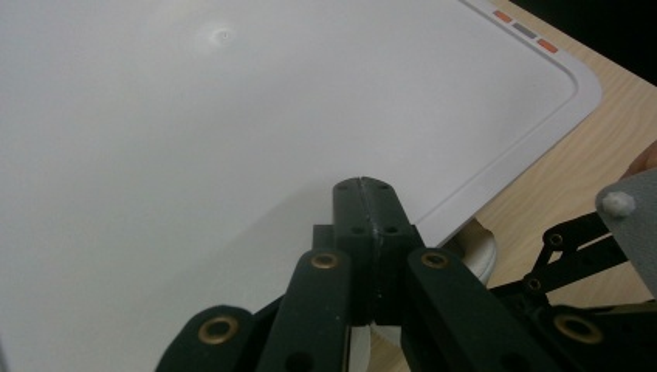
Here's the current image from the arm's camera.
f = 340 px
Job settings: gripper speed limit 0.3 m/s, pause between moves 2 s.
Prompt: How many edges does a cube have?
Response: Twelve

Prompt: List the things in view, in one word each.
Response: gripper, board, table, hand

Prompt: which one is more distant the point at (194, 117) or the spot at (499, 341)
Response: the point at (194, 117)

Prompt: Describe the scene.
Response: A closed black gripper with brass-coloured pivots reaches over a large white board or tray with a raised, rounded edge. It rests on a light wood-grain surface, with a round pale object partly hidden beneath its edge. At the right, part of a hand is visible next to a grey piece with a white blob on it.

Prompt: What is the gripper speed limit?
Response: 0.3 m/s

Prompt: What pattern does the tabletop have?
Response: Light wood grain

